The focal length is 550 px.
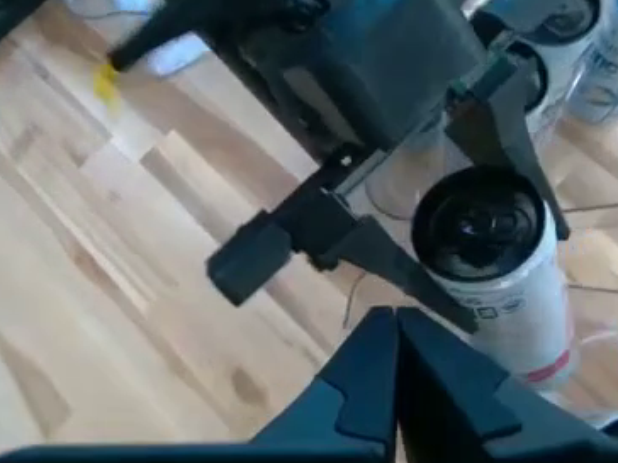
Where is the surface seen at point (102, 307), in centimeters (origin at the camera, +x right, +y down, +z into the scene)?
(-17.8, 6.6, 49.1)

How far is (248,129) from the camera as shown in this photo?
1.673 ft

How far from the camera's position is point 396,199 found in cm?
46.4

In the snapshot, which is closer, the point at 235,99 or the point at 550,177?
the point at 550,177

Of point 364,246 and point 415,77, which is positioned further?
point 364,246

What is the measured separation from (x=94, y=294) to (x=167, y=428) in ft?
0.441

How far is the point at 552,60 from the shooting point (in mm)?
310

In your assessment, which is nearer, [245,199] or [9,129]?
[245,199]

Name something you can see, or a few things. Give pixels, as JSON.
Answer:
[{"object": "red band", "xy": [547, 370]}]

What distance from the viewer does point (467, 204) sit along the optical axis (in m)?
0.220

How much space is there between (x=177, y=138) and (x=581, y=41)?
1.157ft

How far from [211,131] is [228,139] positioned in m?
0.019

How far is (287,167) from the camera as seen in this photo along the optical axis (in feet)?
1.614

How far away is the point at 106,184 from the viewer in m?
0.523

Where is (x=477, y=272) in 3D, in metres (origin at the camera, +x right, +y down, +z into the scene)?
(0.064, 0.015, 0.205)

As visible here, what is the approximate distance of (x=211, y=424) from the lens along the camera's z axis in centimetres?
44.5

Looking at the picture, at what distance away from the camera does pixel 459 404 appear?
2.57 inches

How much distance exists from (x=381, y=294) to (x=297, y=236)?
25.4 centimetres
